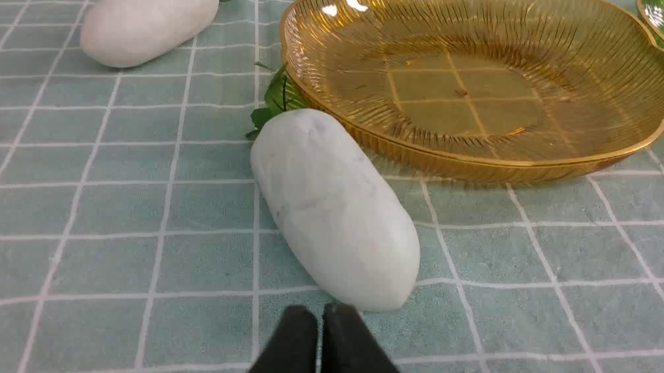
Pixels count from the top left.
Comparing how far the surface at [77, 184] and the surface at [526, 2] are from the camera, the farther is the surface at [526, 2].
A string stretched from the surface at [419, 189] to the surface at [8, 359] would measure 21 cm.
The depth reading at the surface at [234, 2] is 50 cm.
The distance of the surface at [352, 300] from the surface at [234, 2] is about 34 cm.
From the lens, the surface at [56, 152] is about 34 cm away.
